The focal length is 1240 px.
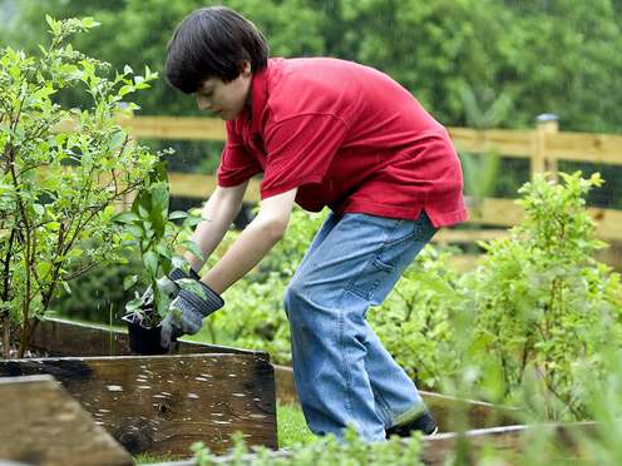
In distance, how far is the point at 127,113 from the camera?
13.0 feet

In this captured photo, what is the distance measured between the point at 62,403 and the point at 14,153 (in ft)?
6.88

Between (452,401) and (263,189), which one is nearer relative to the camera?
(263,189)

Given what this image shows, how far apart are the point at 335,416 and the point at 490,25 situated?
17064mm

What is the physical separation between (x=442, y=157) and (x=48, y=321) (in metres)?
1.79

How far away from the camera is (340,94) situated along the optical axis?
11.7 ft

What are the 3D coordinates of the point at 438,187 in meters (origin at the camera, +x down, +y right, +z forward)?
(-0.14, 0.38, 3.69)

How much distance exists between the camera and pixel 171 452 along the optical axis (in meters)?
3.62

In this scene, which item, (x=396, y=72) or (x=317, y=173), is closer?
(x=317, y=173)

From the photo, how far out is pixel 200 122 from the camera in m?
11.3

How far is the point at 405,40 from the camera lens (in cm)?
1925

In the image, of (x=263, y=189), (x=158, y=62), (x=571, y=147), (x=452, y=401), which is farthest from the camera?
(x=158, y=62)

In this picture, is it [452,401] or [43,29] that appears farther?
[43,29]

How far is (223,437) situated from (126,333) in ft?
3.01

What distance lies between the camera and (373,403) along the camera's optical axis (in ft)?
11.8

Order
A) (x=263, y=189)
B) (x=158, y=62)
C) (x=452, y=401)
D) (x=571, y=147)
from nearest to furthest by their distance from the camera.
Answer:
(x=263, y=189) → (x=452, y=401) → (x=571, y=147) → (x=158, y=62)

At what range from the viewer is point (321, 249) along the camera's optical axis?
3636mm

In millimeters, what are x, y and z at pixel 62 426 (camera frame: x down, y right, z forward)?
(300, -385, 1907)

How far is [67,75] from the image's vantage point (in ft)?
12.9

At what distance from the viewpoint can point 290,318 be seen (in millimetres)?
3568

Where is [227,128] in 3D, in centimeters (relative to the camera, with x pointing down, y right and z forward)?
(-33, -27, 395)

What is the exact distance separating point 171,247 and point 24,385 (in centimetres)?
169

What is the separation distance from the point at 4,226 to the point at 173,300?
0.74m
